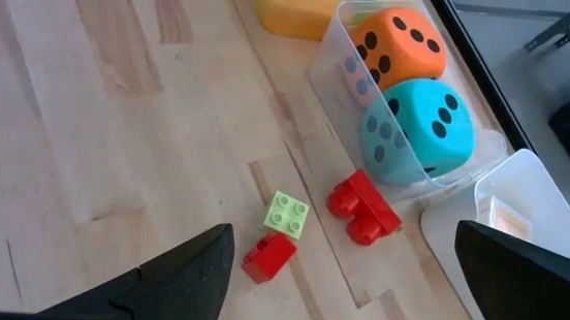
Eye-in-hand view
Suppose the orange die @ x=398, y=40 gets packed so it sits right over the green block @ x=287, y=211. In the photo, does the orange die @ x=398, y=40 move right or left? Left.
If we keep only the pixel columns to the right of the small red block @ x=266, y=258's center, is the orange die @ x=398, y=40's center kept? Yes.
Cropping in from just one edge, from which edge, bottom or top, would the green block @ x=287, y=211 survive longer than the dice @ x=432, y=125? Top.
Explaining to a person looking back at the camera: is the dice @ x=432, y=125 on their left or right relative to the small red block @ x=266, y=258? Left.
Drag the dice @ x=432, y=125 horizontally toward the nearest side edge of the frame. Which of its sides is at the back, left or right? Left.
